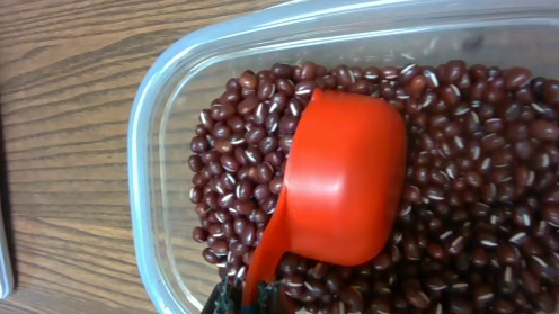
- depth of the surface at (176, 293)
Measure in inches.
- 5.2 inches
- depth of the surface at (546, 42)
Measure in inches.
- 5.9 inches
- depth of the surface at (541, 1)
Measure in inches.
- 3.5 inches
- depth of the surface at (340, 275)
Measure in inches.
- 5.1 inches
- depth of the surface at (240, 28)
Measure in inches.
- 4.4 inches
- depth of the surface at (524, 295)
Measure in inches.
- 4.7 inches
